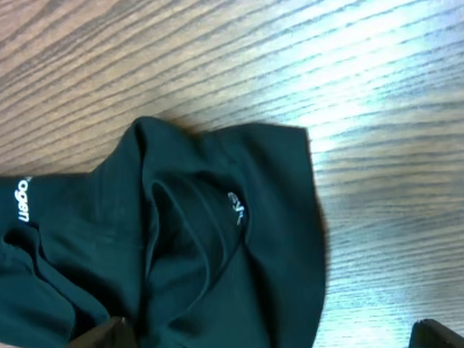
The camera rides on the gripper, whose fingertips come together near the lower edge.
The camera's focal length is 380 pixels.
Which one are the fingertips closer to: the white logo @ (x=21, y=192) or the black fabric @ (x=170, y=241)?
the black fabric

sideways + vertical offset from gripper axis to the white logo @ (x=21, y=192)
left 19.4 cm, down 4.2 cm

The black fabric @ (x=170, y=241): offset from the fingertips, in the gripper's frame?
left 6.8 cm, down 5.8 cm, forward 14.5 cm

